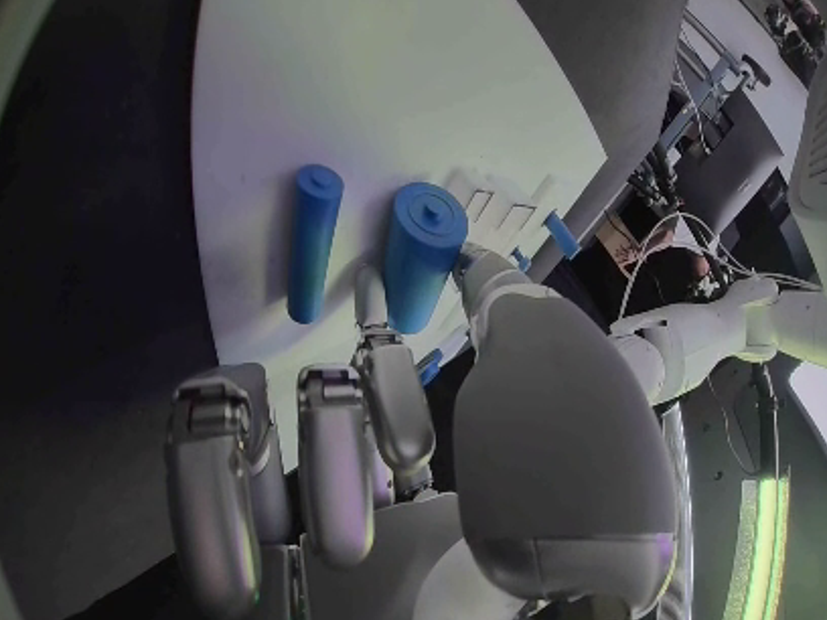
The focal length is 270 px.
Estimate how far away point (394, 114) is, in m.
0.08
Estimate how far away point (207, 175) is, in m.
0.05
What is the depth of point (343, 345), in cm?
17.0
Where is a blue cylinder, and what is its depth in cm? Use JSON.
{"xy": [319, 189], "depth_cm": 6.9}
